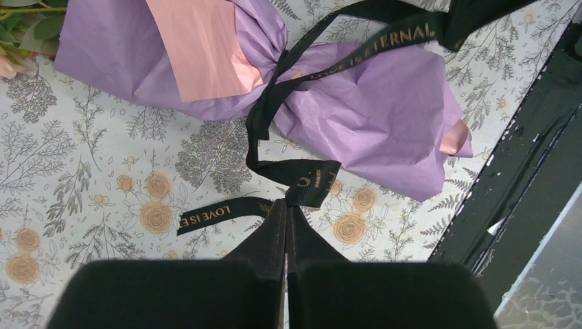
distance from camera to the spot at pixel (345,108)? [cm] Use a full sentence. Measured from the camera, the spot at pixel (345,108) is 29.1 cm away.
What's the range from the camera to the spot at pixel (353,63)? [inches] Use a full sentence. Seen from the camera, the spot at pixel (353,63) lies at a depth of 11.1 in.
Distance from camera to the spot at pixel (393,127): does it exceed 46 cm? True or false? false
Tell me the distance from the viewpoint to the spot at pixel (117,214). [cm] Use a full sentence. The distance from the camera to the spot at pixel (117,214) is 35.6 cm.
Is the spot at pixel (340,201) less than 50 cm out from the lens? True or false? true
